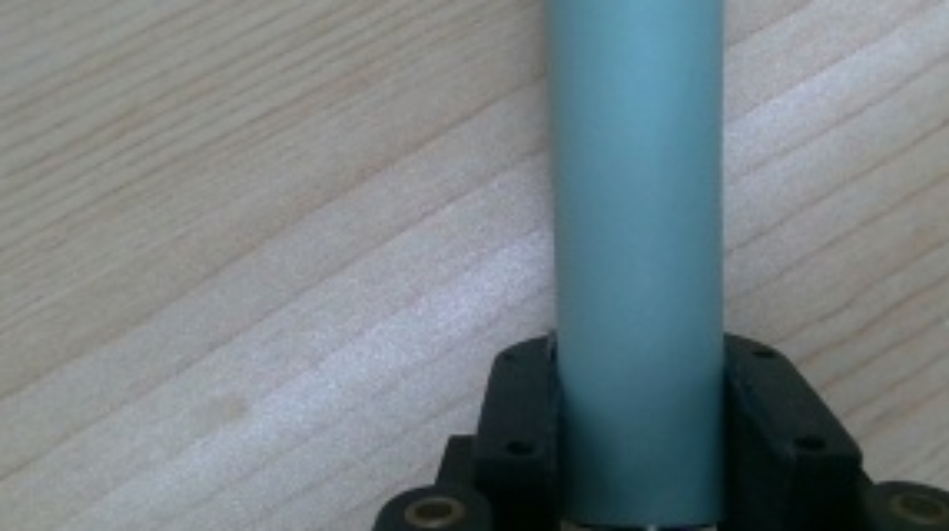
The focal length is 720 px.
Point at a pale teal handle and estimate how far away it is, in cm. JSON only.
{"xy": [632, 4], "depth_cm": 8.1}
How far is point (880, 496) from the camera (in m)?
0.072
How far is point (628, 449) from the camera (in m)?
0.086
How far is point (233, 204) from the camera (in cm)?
11.7
